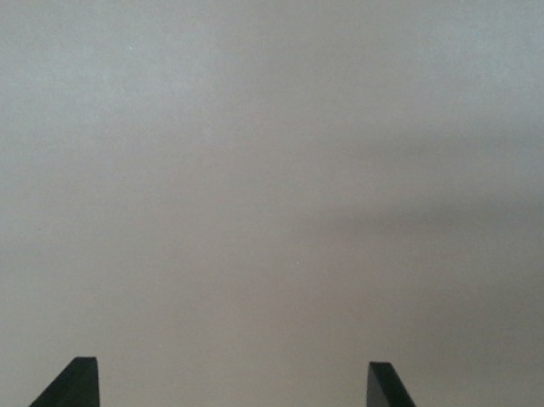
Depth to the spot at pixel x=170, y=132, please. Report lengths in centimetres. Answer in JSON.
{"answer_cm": 57.8}

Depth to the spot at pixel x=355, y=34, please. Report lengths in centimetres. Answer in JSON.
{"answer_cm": 55.6}

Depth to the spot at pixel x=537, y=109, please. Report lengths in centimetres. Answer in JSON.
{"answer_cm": 57.3}

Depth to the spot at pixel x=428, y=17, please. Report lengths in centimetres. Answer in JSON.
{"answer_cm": 55.1}

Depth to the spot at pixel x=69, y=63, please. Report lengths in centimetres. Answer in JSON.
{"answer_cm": 56.1}

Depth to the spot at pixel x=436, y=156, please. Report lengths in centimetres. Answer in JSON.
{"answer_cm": 58.5}

